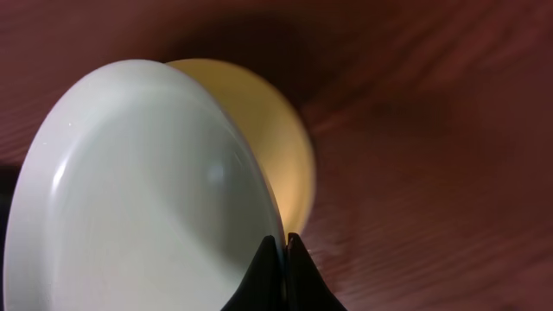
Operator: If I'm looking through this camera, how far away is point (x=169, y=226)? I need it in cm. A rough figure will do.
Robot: 16 cm.
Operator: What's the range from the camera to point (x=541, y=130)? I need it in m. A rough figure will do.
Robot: 0.22 m.
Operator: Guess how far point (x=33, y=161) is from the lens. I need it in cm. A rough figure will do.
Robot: 16 cm.
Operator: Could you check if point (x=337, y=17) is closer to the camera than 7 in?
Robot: No.
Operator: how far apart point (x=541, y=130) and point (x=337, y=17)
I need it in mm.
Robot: 187 mm.
